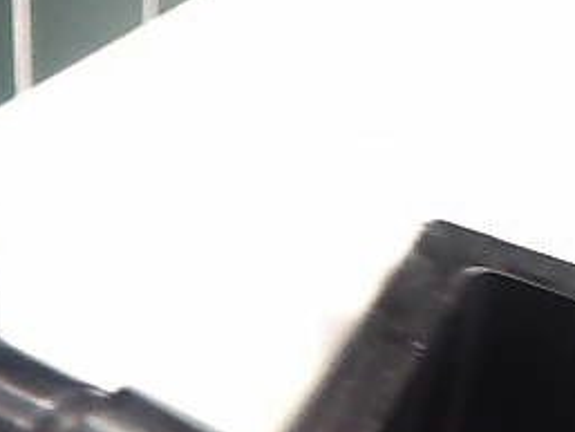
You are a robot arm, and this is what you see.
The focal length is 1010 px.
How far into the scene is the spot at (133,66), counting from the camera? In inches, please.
15.1 inches.
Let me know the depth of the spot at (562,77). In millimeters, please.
Around 543 millimeters.
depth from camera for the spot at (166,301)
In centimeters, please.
About 35.1 centimeters from the camera.
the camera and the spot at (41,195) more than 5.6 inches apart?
yes
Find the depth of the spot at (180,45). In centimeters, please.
Around 40.6 centimeters.
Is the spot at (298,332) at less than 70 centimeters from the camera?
yes
